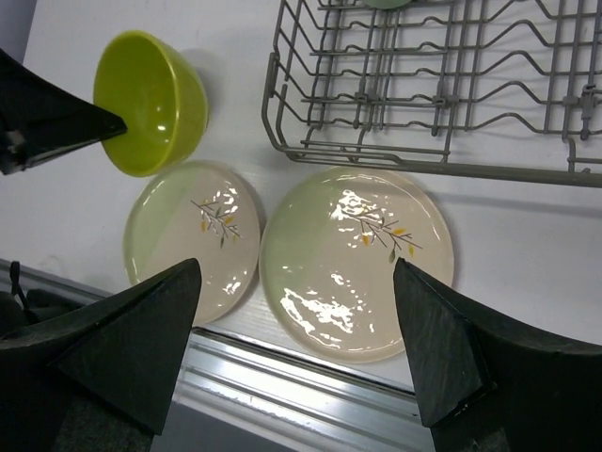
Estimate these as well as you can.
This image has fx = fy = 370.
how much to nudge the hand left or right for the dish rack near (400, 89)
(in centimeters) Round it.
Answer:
From here, 10 centimeters to the right.
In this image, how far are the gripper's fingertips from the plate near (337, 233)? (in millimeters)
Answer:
approx 263 millimeters
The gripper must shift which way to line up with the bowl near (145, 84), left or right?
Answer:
My answer: left.
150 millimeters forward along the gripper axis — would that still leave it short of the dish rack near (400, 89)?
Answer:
yes
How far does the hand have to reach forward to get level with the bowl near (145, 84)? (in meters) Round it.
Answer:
Around 0.22 meters forward.
